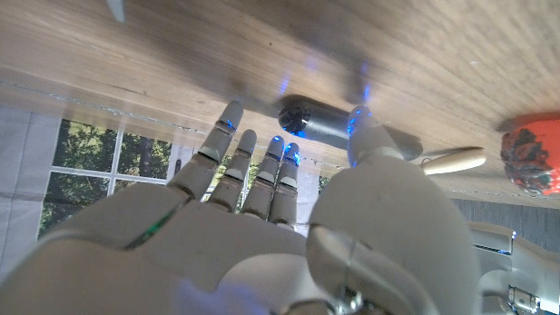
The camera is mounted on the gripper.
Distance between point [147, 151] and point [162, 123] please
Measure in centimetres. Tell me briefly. Measured point to point, point [147, 151] and point [162, 123] are 25.6 cm apart.
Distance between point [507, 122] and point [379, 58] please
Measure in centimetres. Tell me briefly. Measured point to point, point [507, 122] and point [379, 58] are 10.8 cm apart.
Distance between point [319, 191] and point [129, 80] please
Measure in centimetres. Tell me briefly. Measured point to point, point [319, 191] and point [129, 80] are 61.8 cm apart.
